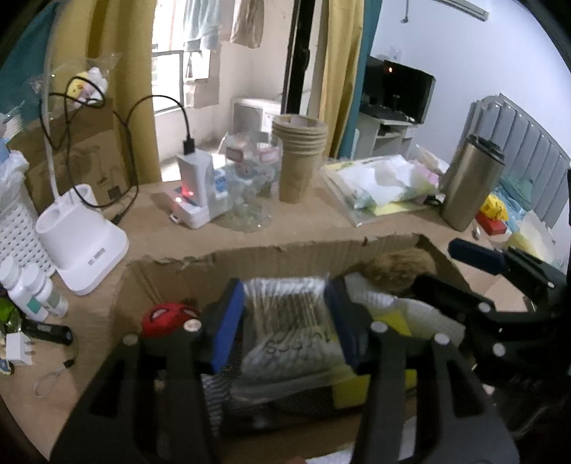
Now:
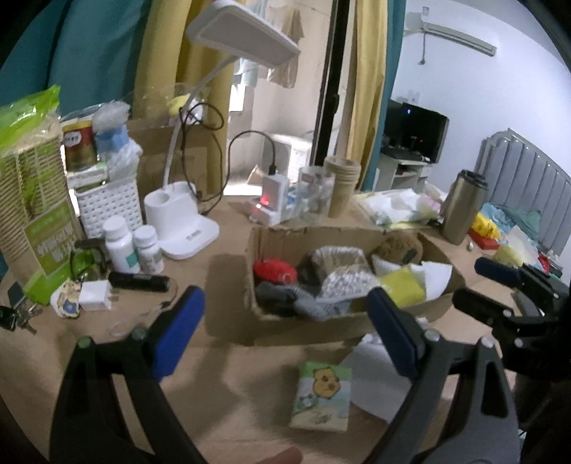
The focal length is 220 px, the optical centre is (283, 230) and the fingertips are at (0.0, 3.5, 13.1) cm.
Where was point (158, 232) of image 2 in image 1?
[57, 262]
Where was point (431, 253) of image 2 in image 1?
[447, 273]
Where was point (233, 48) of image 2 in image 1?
out of view
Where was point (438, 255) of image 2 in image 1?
[455, 275]
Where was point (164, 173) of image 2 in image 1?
[50, 183]
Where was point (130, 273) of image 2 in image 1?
[37, 321]
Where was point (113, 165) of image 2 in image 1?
out of view
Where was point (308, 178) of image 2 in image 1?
[235, 154]
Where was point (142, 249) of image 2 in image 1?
[35, 296]
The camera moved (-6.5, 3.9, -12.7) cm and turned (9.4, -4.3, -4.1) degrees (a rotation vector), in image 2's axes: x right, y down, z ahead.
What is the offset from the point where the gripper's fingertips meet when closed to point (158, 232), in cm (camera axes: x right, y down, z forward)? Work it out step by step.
Same point in image 1: (57, 262)
Lens distortion: too large to triangulate
Estimated depth ≈ 28.4 cm
Right of the camera ≈ -18.4 cm
Down from the camera ≈ 0.2 cm
Offset = (right, down, depth) - fingertips = (-18.4, 0.2, 28.4) - (0.0, 3.5, 13.1) = (-18.4, -3.3, 15.3) cm
Between the fingers? no
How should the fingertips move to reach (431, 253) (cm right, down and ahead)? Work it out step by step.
Same point in image 1: (447, 273)
Lens distortion: large, but it mostly cancels out here
Without the rotation = (447, 273) rotated by (-9.4, 4.3, 4.1) degrees = (479, 330)
Parallax in y = 330 - 253 = 77 px
Pixels from centre = 330 - 230 = 100 px
Depth = (focal length * move down - pixels from centre * move ahead) / parallax = (220 * 3.9 - 100 * (-12.7)) / 77 = (858 - (-1270)) / 77 = 2128 / 77 = 27.6 cm
Right of the camera ≈ 22.4 cm
Down from the camera ≈ 3.4 cm
Offset = (right, down, depth) - fingertips = (22.4, 3.4, 27.6) - (0.0, 3.5, 13.1) = (22.4, -0.1, 14.5) cm
Between the fingers? no
